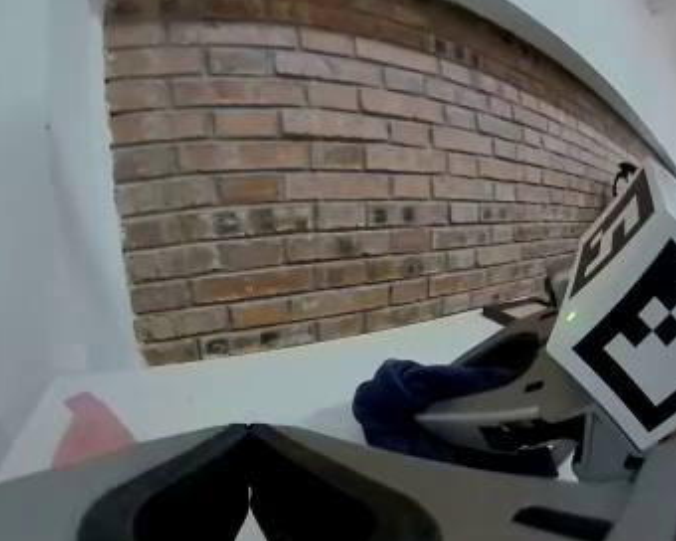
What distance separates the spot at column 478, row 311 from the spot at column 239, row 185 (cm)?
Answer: Estimated: 46.4 centimeters.
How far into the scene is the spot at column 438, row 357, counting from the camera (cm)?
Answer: Looks like 36.8 centimeters.
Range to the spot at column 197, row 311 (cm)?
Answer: 49.6 centimeters from the camera.
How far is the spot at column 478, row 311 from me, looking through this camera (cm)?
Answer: About 52.1 centimeters.
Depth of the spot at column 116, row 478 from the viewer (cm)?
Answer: It's 5.1 centimeters away.
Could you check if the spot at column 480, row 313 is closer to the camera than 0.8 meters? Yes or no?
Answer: Yes.
